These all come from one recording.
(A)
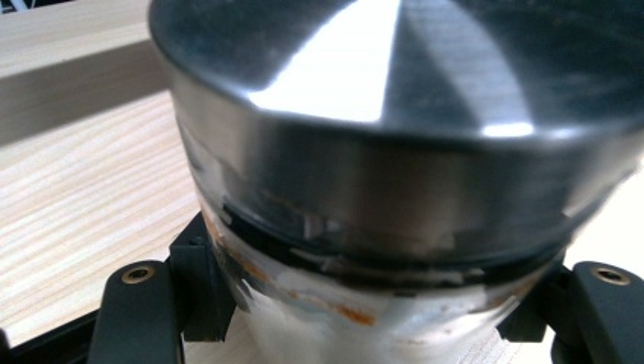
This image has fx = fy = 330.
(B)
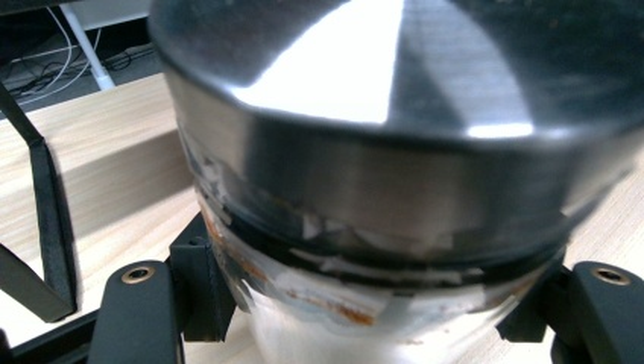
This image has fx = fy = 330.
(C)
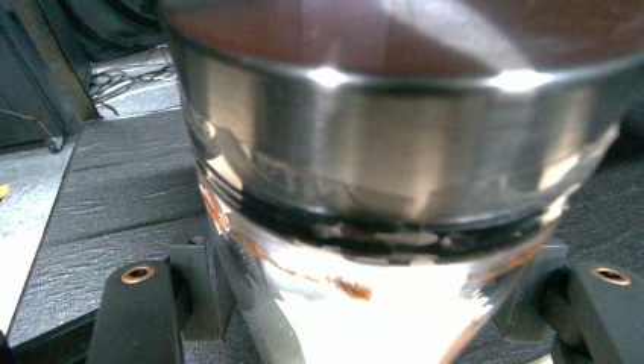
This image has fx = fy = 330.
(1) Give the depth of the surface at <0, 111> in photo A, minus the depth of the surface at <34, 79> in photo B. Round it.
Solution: -141 cm
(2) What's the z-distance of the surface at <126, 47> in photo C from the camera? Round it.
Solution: about 183 cm
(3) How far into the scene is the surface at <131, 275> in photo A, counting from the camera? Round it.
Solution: about 7 cm
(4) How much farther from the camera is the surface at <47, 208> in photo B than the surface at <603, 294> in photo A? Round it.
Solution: 13 cm
